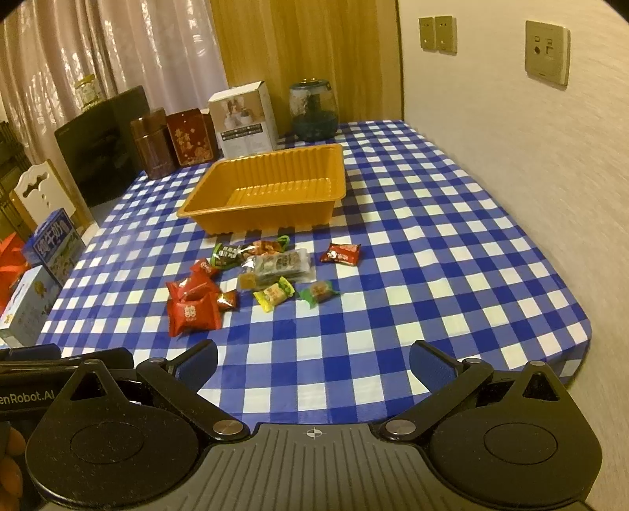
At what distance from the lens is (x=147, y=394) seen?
7.3 cm

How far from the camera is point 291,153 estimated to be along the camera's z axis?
55.3 cm

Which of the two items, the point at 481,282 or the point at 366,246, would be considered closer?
the point at 481,282

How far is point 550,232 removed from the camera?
328 mm

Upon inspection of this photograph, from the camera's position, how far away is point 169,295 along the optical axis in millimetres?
399

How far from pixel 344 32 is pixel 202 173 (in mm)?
561

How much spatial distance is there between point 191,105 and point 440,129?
1459 millimetres

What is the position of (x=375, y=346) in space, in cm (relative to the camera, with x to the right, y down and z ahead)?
(6.4, 7.9, 29.8)

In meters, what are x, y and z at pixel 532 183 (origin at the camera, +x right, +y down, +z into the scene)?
(0.336, -0.135, 0.346)

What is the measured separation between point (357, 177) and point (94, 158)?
38.05 inches

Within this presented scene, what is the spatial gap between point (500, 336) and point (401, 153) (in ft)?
1.624

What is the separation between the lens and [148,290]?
1.344 feet

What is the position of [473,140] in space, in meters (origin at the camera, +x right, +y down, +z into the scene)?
(0.317, -0.262, 0.481)

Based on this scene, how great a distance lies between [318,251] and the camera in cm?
41.9

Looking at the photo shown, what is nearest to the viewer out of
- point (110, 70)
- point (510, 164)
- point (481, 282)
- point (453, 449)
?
point (453, 449)

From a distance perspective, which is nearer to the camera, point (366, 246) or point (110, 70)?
point (366, 246)

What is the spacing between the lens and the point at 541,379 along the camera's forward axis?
2.60 inches

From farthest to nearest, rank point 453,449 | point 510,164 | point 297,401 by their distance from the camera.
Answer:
point 510,164, point 297,401, point 453,449

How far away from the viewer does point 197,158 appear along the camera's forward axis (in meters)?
0.737

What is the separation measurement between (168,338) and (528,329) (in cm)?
44.4

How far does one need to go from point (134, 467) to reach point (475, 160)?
0.640 m

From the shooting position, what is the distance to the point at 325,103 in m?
0.670

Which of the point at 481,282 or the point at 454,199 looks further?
the point at 454,199
